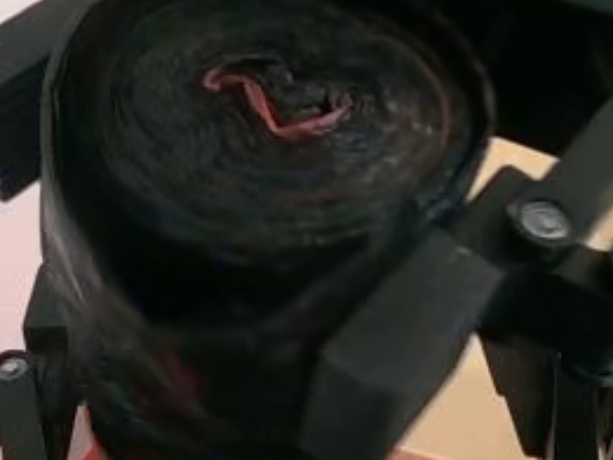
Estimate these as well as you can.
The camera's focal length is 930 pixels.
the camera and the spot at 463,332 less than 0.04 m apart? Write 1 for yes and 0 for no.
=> 0
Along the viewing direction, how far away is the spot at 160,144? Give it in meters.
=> I'd estimate 0.086 m.
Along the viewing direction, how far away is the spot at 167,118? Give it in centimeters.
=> It's 8.8 cm away.
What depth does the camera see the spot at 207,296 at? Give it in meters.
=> About 0.083 m from the camera.
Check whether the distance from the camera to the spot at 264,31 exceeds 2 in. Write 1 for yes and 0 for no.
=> 1
